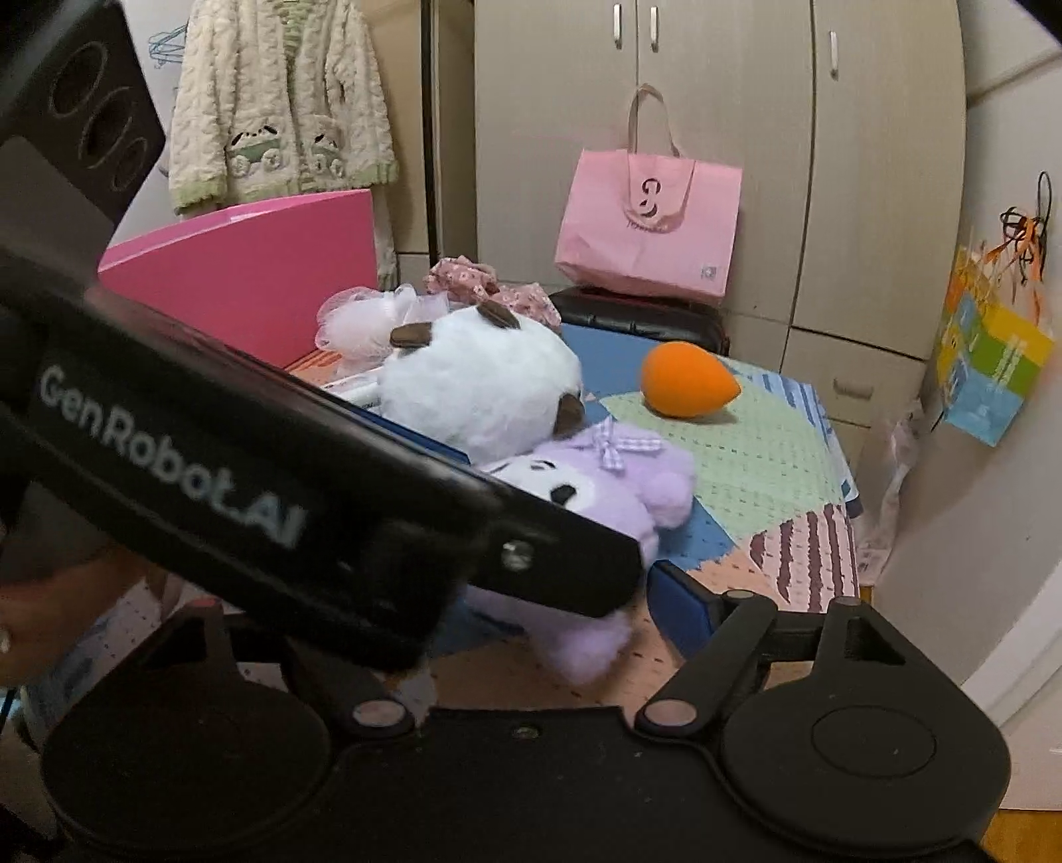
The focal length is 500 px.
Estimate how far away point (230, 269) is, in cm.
24.6
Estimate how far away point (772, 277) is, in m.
0.860
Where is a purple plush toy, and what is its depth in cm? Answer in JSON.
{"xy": [614, 474], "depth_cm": 16.1}
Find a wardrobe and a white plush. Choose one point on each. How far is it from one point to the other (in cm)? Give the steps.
Wardrobe: at (838, 103), depth ~ 60.9 cm
White plush: at (484, 391), depth ~ 17.7 cm
Gap across the image ~ 89.3 cm
Depth gap = 60.9 - 17.7 = 43.2 cm
Total distance = sqrt(gap across the image**2 + depth gap**2) = sqrt(89.3**2 + 43.2**2) = 99.2 cm
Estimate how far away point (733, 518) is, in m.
0.193
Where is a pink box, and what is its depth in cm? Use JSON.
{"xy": [249, 274], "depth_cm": 26.1}
